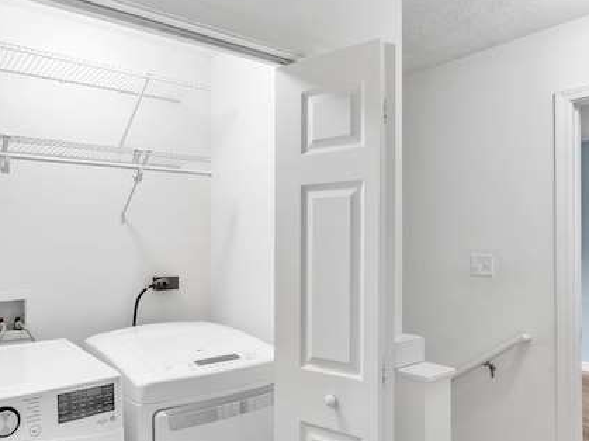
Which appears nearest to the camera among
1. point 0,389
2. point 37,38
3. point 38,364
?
point 0,389

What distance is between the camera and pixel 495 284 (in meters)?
2.44

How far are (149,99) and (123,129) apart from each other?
0.24m

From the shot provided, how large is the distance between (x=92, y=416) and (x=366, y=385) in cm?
88

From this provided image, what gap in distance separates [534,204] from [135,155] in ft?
6.30

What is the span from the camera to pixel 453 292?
260 centimetres

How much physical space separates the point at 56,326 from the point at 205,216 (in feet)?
3.33

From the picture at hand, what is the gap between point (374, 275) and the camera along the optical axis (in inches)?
54.9

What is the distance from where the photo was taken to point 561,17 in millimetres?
2195

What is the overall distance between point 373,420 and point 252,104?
1.62 m

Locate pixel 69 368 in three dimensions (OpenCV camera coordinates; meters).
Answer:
(-0.80, 0.53, 1.52)

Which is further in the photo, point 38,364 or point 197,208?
point 197,208

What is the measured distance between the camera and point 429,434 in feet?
5.51

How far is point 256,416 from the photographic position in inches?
71.9

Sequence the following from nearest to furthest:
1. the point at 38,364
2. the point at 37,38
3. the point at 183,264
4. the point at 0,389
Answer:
the point at 0,389
the point at 38,364
the point at 37,38
the point at 183,264

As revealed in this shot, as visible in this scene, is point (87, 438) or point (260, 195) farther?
point (260, 195)

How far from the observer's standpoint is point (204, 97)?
2.70 metres

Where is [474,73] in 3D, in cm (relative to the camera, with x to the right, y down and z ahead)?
(92, -76, 255)

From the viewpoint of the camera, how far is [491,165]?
2.48 metres

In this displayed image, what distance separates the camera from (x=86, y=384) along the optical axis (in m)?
1.42

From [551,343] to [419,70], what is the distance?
5.22ft

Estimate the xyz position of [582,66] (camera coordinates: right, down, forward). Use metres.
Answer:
(1.24, -0.67, 2.21)
